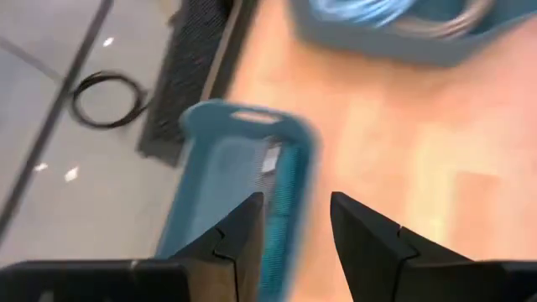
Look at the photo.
[INFO] in-plane offset from the gripper axis to the small teal bin at (347,36) (cm): 8.3 right, then 7.7 up
[INFO] the small teal bin at (347,36) distance along gripper axis (cm): 26.2
